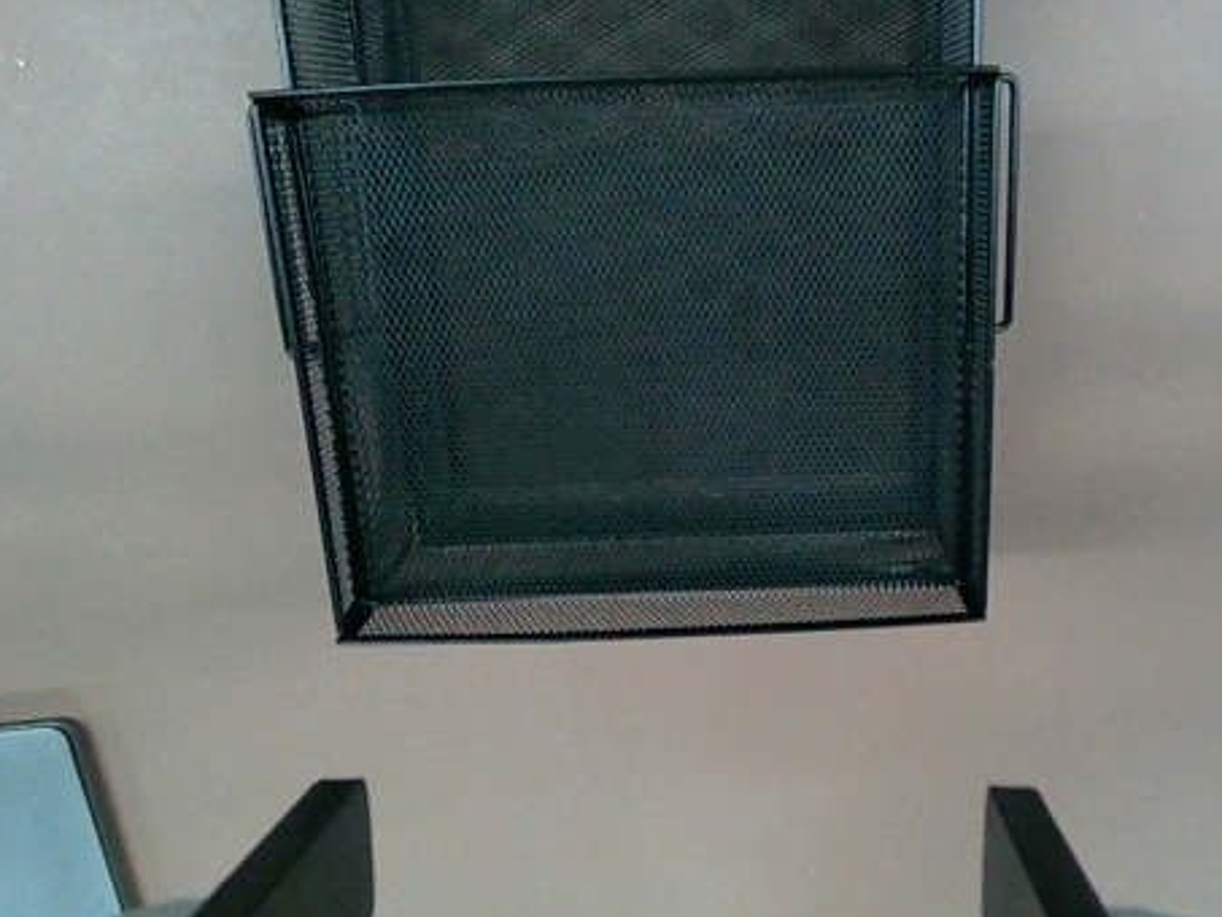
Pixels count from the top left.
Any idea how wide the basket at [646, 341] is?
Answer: 249 mm.
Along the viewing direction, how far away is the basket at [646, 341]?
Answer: 500 mm.
